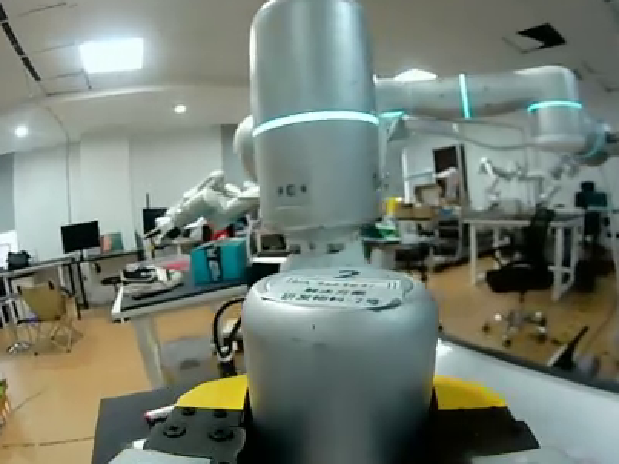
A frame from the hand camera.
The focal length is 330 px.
Tell me how much more distant the spot at pixel column 524, row 57 is than the probe at column 335, row 320. Measure in cm.
Answer:
269 centimetres.
What's the distance to the spot at pixel column 572, row 191 from the camera position, in cm?
Answer:
365 centimetres.
which is deeper the spot at pixel column 177, row 286 or the spot at pixel column 165, row 348
Answer:
The spot at pixel column 165, row 348.
How far from the camera would you say the spot at pixel column 589, row 172 is, in cm?
Answer:
347 centimetres.
Can you tell how far the spot at pixel column 478, row 274 is from the camera, in cm?
Answer:
357 centimetres.
What distance is the spot at pixel column 327, row 80 from the camera at, in cm?
Answer:
20 centimetres.
